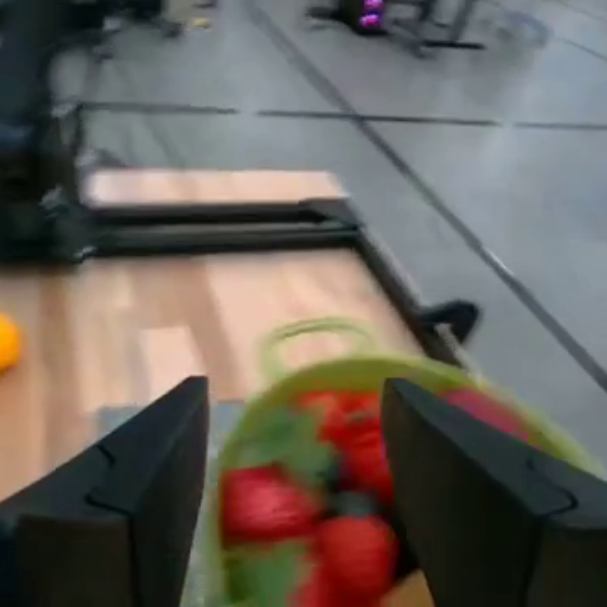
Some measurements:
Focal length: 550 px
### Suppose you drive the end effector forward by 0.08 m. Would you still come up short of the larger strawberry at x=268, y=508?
nope

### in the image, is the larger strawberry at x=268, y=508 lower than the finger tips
yep

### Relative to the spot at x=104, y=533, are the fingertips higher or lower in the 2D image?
higher

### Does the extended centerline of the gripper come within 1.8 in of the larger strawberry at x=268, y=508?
nope

